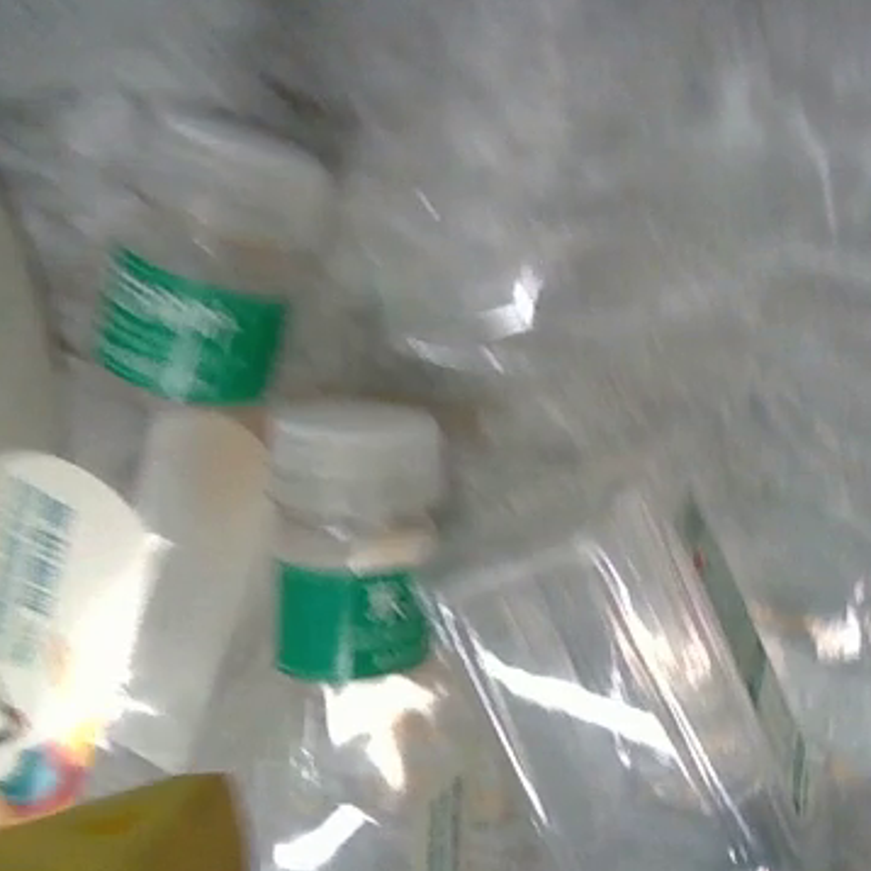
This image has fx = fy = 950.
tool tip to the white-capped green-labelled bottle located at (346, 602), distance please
12.9 centimetres.
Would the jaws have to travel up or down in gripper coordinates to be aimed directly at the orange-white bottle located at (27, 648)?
Go down.
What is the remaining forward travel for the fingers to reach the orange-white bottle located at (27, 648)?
11.1 centimetres more.
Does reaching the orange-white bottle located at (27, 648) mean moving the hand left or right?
Left.
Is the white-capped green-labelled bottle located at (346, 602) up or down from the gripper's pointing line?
It's down in the gripper's frame.
